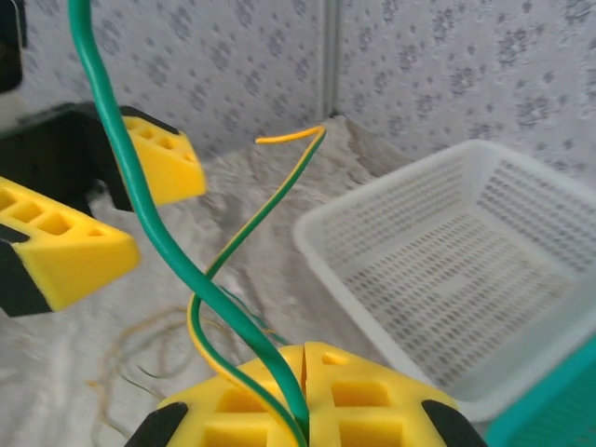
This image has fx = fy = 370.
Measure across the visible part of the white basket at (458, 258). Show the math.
True size ~ 27.1 cm
Opposite edges: (401, 170), (560, 359)
Apparent size = sqrt((560 - 401)**2 + (359 - 170)**2) = 247 px
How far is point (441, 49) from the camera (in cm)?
55.1
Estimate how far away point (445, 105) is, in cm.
58.5
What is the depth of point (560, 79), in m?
0.429
